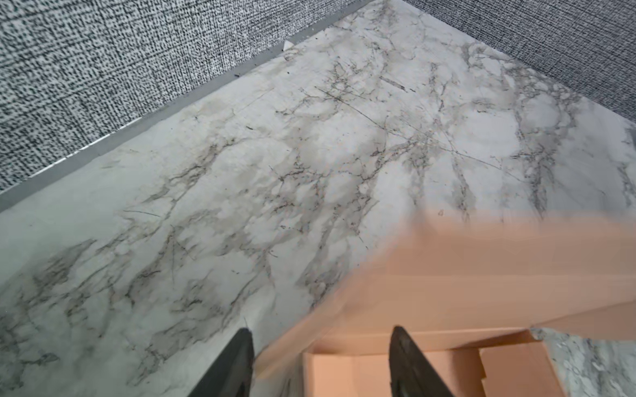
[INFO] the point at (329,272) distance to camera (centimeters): 23.1
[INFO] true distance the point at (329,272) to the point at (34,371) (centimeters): 19.2
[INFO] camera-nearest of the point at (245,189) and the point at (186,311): point at (186,311)
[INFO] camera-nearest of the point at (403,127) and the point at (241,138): point at (241,138)
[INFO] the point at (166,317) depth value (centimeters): 19.1
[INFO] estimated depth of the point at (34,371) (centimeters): 16.5
